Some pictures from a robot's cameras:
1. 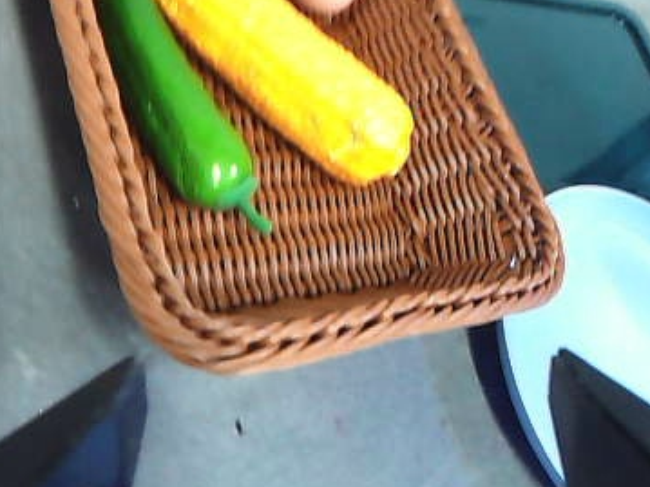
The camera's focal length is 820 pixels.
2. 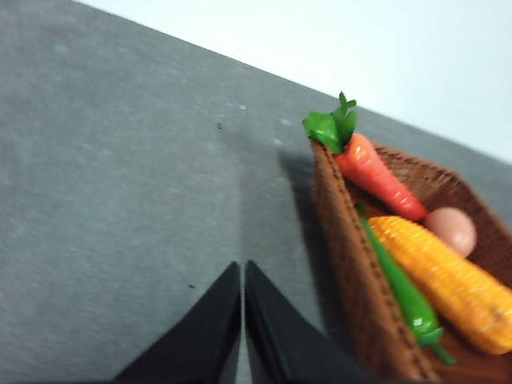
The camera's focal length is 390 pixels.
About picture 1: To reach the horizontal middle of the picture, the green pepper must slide right.
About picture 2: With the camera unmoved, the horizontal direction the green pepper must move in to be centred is left.
